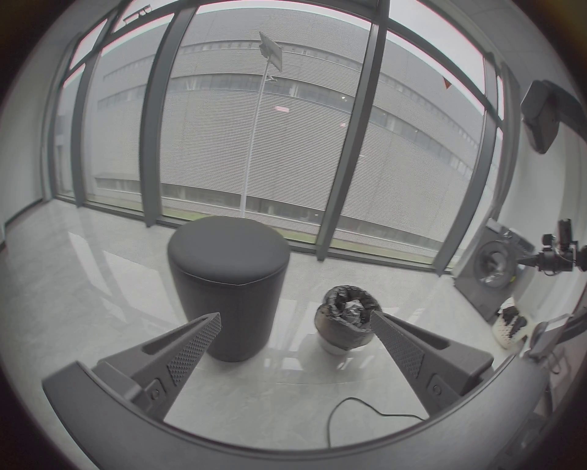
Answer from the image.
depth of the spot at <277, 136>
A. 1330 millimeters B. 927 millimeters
B
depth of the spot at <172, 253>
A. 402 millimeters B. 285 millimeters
B
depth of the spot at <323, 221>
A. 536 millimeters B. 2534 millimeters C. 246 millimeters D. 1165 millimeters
D
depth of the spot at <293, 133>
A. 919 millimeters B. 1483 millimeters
A
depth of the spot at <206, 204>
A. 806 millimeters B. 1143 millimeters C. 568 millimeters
B
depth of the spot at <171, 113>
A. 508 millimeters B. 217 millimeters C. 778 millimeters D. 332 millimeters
C
